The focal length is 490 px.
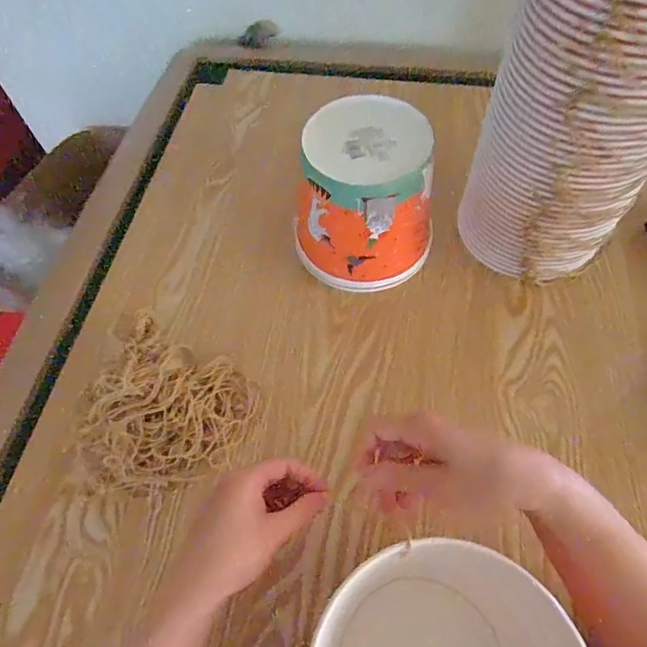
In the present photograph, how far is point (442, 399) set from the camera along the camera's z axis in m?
0.493

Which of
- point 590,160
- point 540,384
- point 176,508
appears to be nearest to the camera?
point 590,160

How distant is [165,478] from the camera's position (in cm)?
44.5

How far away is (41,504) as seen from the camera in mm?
454

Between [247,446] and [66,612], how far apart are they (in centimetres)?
20.1

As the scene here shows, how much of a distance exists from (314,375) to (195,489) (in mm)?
159

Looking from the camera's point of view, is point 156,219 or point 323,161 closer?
point 323,161

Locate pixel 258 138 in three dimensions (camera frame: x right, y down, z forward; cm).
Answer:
(-9.2, -26.0, 68.3)

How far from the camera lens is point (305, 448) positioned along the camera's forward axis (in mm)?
470

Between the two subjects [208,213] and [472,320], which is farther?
[208,213]

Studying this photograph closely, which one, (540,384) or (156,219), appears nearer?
(540,384)

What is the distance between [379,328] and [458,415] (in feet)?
0.408

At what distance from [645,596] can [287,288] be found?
1.371 ft

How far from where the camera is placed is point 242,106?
713 mm

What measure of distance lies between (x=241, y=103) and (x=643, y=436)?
2.158 ft

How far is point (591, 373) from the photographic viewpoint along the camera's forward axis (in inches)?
19.44

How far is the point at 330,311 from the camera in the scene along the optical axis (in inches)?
21.37

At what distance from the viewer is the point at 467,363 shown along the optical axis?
508 millimetres

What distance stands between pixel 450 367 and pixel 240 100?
50.5cm

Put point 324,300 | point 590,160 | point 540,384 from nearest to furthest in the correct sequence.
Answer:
point 590,160 < point 540,384 < point 324,300

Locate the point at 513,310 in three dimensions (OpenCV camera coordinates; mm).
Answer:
(210, -14, 537)

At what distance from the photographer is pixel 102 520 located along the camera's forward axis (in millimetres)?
443

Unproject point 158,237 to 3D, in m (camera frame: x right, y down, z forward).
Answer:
(-0.201, -0.104, 0.593)
